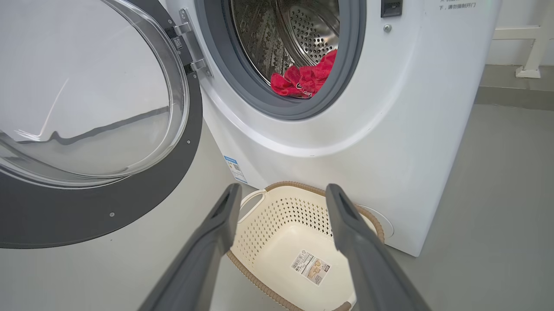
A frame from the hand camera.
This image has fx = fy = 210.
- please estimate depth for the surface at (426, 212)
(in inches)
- 14 inches.
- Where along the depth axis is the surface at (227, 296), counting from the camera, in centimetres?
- 52 centimetres.
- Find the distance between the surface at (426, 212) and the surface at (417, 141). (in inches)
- 6 inches.
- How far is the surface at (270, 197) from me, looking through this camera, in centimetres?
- 56 centimetres.
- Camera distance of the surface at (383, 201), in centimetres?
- 41 centimetres.
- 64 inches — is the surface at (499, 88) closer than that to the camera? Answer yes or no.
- Yes.
